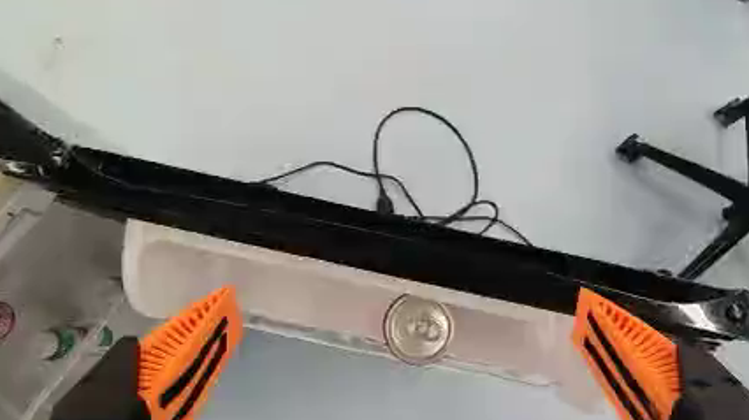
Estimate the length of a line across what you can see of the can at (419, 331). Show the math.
Real size ~ 5.4 cm
Edges: (382, 322), (450, 339)
Apparent size = sqrt((450 - 382)**2 + (339 - 322)**2) = 70 px
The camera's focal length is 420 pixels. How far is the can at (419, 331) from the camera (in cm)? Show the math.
Distance = focal length * real size / apparent size = 420 * 5.4 / 70 = 32.4 cm
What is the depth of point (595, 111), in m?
1.21
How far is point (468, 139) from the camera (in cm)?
116.7
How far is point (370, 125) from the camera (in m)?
1.16
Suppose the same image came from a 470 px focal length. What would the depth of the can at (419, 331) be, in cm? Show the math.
Distance = focal length * real size / apparent size = 470 * 5.4 / 70 = 36.3 cm
